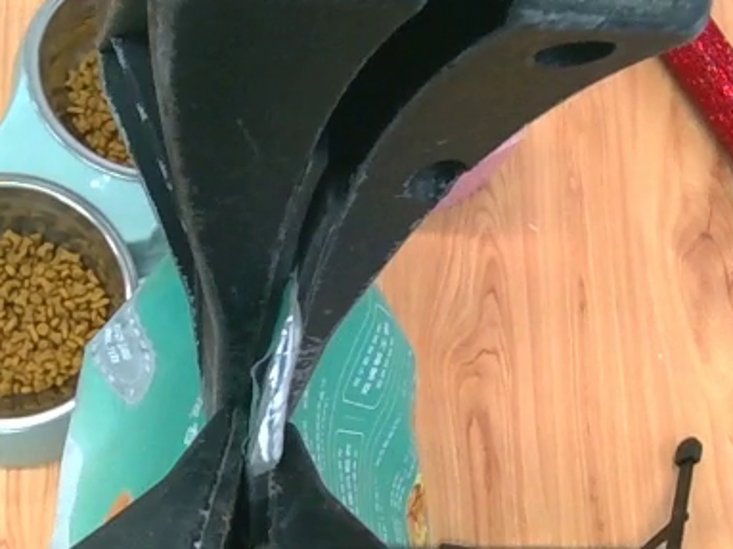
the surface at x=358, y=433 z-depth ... 251 millimetres.
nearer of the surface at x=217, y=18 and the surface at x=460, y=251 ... The surface at x=217, y=18.
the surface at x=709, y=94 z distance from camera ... 621 millimetres.
